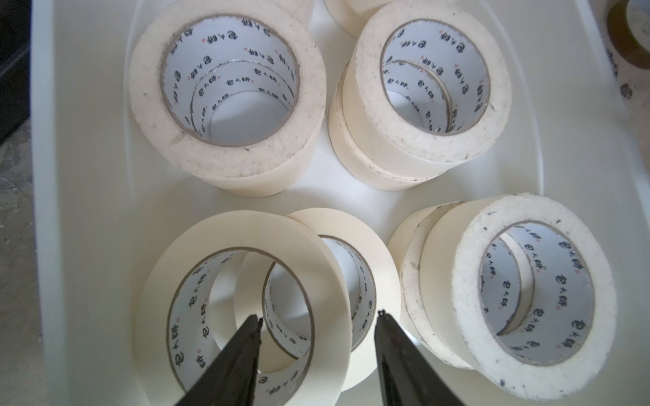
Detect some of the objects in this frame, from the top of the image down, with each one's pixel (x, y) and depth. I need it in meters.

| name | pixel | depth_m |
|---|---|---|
| cream masking tape roll | [427, 92] | 0.211 |
| cream masking tape roll | [232, 93] | 0.208 |
| cream masking tape roll | [356, 163] | 0.186 |
| cream masking tape roll | [405, 246] | 0.174 |
| cream masking tape roll | [369, 271] | 0.165 |
| cream masking tape roll | [566, 337] | 0.145 |
| cream masking tape roll | [174, 345] | 0.126 |

